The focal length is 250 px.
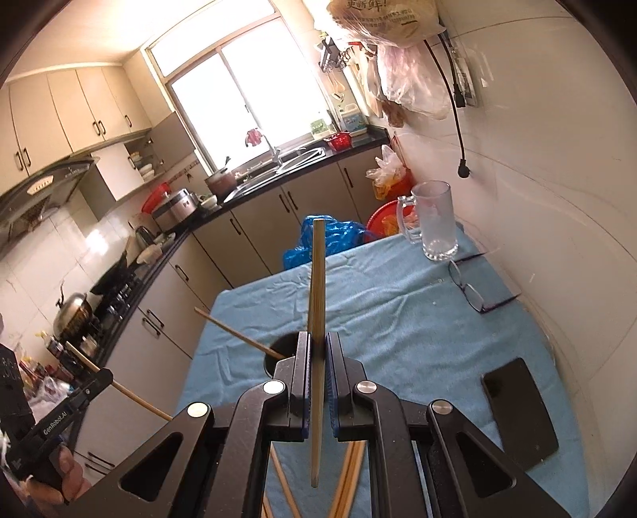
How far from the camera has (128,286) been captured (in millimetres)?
1128

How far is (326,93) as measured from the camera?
1.45 metres

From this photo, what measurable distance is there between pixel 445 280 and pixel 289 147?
69.74 inches

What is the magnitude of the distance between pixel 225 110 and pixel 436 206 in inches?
76.94

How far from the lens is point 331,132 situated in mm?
1662

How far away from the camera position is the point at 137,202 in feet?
5.41

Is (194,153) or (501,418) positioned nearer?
(501,418)

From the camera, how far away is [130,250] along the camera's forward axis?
1.46 m

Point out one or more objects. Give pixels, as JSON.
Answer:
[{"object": "cup", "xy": [281, 353]}, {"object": "black phone", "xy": [518, 411]}, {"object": "glass mug", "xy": [434, 219]}]

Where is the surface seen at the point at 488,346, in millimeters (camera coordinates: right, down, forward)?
(264, 107, 290)

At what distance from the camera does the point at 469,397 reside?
0.825ft

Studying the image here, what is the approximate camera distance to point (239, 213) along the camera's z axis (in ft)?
4.91

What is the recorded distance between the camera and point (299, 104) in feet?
5.20

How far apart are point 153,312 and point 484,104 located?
1495 millimetres

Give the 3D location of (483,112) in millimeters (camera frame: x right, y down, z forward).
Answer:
(363, -349, 338)

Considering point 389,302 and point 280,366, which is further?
point 389,302

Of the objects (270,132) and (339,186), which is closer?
(339,186)

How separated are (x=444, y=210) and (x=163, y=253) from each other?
1483 mm
